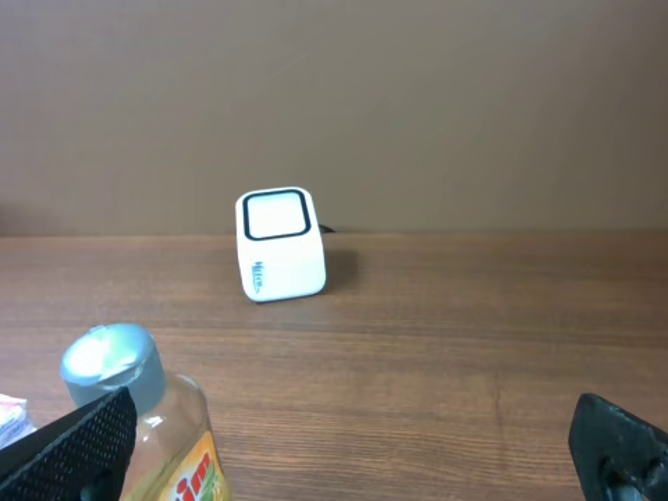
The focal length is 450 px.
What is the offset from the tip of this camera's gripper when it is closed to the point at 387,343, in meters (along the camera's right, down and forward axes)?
(0.046, 0.050, 0.317)

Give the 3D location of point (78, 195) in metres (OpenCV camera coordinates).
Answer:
(-0.379, -0.082, 0.684)

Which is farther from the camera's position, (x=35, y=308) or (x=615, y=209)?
(x=615, y=209)

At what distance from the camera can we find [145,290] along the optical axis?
53.8cm

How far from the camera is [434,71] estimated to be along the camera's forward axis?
0.53 metres

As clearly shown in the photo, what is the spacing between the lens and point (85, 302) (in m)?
0.52

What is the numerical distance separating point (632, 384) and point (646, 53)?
370 millimetres

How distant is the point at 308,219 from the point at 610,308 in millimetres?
323

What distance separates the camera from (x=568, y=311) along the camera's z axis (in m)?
0.43

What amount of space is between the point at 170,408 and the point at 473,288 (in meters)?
0.38

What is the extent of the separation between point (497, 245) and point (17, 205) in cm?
71.3

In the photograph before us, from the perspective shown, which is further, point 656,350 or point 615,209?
point 615,209

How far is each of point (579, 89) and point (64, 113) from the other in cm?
66.2

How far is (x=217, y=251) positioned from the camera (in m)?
0.62

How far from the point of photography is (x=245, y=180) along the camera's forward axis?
0.63 metres

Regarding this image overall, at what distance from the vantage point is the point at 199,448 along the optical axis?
189mm

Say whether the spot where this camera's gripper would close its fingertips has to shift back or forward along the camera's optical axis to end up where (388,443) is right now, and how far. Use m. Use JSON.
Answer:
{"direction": "forward", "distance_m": 0.218}

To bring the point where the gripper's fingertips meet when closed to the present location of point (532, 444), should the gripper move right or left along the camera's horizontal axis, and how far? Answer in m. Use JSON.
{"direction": "right", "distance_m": 0.132}

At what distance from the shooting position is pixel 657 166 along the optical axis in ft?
1.76

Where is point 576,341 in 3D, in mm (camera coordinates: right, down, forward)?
(217, 81, 393)

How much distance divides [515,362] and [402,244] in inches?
9.77

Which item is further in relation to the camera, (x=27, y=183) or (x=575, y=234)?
(x=27, y=183)

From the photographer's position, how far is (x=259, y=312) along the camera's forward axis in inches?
18.72

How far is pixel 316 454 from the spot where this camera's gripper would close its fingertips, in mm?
240

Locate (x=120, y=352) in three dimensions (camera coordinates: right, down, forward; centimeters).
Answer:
(-7.5, 3.6, 16.2)

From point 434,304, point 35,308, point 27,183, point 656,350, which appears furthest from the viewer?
point 27,183

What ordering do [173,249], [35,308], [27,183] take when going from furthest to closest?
[27,183] > [173,249] > [35,308]
